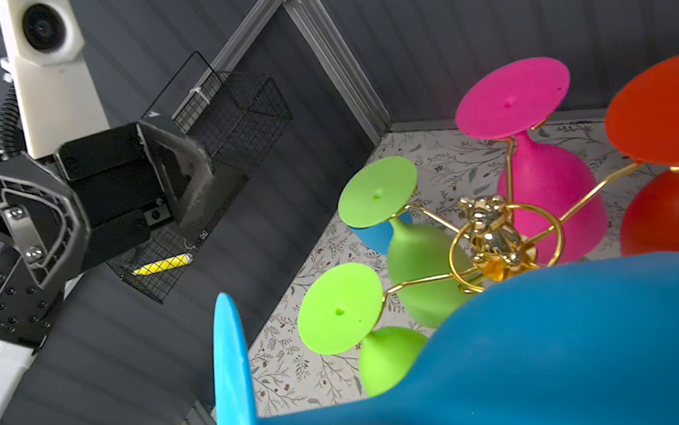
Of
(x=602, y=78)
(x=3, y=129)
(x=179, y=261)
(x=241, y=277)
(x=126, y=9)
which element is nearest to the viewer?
(x=3, y=129)

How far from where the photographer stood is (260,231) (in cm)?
83.6

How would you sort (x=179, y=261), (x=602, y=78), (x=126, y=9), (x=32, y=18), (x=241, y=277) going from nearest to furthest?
1. (x=32, y=18)
2. (x=179, y=261)
3. (x=126, y=9)
4. (x=602, y=78)
5. (x=241, y=277)

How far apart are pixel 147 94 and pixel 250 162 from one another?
0.739 feet

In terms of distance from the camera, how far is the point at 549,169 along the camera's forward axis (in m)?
0.380

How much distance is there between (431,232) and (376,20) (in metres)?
0.529

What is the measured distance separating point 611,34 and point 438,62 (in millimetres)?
255

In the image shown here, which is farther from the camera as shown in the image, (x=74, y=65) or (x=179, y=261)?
(x=179, y=261)

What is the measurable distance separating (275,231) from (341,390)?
36.7 centimetres

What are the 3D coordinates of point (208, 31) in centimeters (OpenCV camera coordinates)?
(-24.4, -30.5, 71.5)

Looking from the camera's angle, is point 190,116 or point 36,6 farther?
point 190,116

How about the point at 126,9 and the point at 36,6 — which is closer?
the point at 36,6

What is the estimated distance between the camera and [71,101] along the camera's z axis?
208mm

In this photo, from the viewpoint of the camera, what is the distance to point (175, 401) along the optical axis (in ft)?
2.435

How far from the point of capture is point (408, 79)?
880 millimetres

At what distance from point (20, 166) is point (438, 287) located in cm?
35.2

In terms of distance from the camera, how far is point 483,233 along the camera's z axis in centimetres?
27.4

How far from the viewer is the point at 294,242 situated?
0.905m

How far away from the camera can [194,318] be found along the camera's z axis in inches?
29.57

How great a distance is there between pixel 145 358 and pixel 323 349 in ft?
1.880

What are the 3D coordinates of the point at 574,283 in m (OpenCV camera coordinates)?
(0.066, 0.020, 0.128)

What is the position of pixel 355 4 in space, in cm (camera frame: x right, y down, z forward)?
(1.9, -35.7, 79.1)

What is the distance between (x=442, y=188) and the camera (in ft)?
2.528
